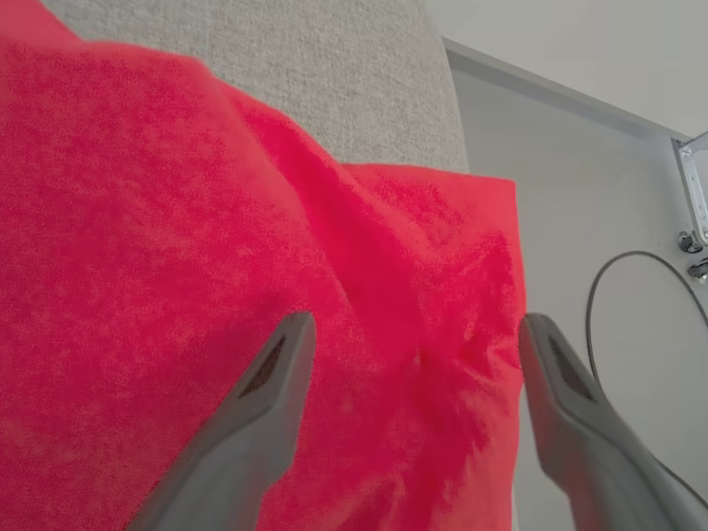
closer: the spot at pixel (412, 146) or the spot at pixel (702, 349):
spot at pixel (412, 146)
depth of the spot at pixel (290, 78) (cm):
23.8
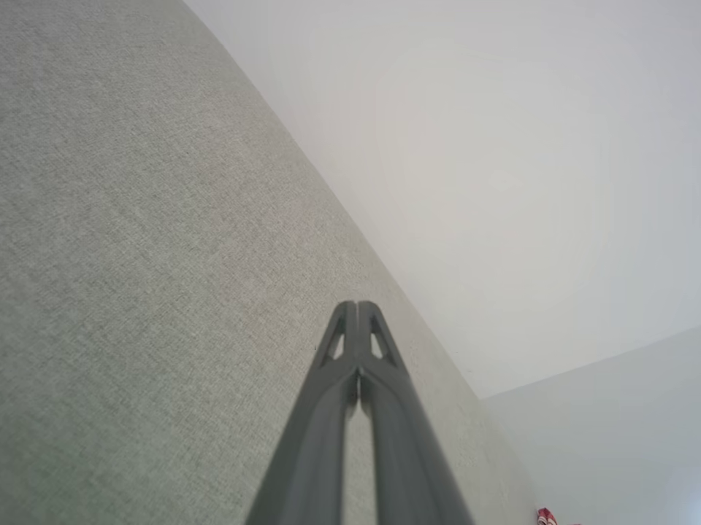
closer: the spot at pixel (644, 313) or the spot at pixel (410, 109):
spot at pixel (410, 109)
depth of the spot at pixel (106, 116) (cm):
21.7
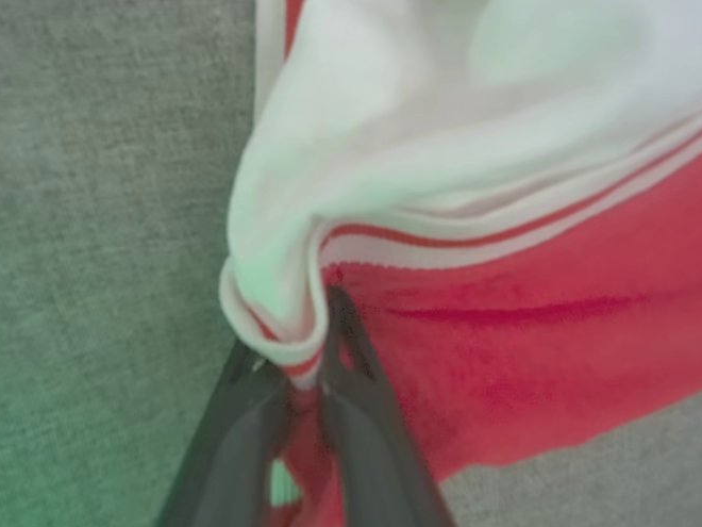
closer: the spot at pixel (56, 223) or the spot at pixel (600, 328):
spot at pixel (56, 223)
depth of the spot at pixel (147, 145) (cm):
8.0
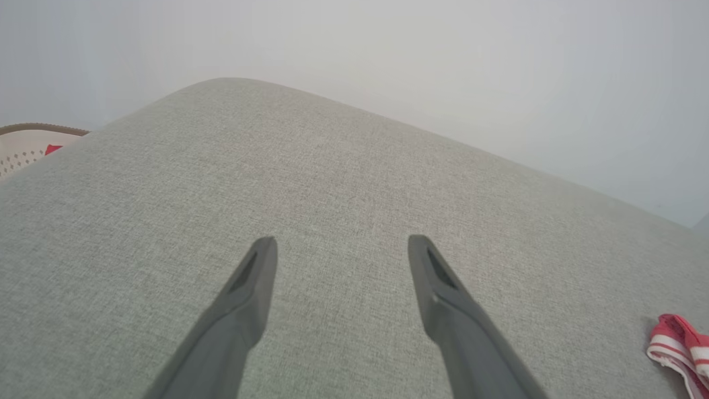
closer: the spot at pixel (506, 313) or the spot at pixel (307, 118):
spot at pixel (506, 313)
depth of the spot at pixel (77, 319) (cm):
16.7
